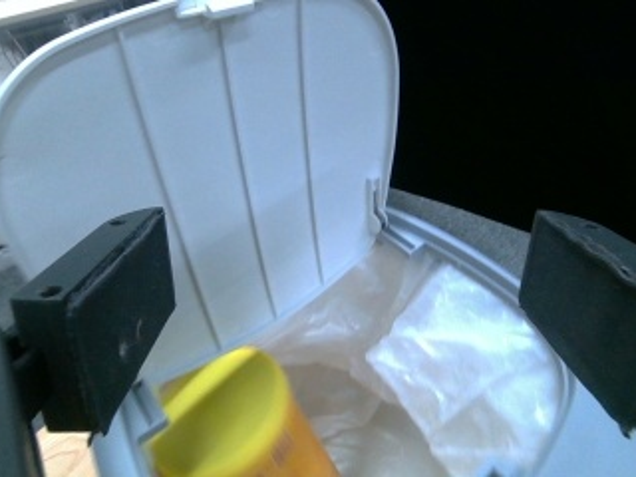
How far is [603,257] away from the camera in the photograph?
7.6cm

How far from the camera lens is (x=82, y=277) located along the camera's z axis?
0.234ft

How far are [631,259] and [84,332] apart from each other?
9.4 cm

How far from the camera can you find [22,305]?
0.066 m

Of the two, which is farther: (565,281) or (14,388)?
(565,281)

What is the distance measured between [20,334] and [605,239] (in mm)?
105

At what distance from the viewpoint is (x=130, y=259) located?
0.083m

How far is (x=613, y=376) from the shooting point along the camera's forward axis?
75 mm

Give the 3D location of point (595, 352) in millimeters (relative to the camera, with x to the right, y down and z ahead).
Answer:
(51, 21, 79)

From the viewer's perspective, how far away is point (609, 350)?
0.075 meters

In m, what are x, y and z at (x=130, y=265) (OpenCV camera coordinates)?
(-0.036, 0.005, 0.083)

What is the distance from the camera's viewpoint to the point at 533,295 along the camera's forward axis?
9.6 cm

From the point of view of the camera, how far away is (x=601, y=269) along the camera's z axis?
7.6 cm

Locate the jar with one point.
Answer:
[231,422]

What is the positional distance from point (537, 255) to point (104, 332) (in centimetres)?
8.8

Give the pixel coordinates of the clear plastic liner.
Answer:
[454,348]

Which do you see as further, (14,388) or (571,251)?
(571,251)

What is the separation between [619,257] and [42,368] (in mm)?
100
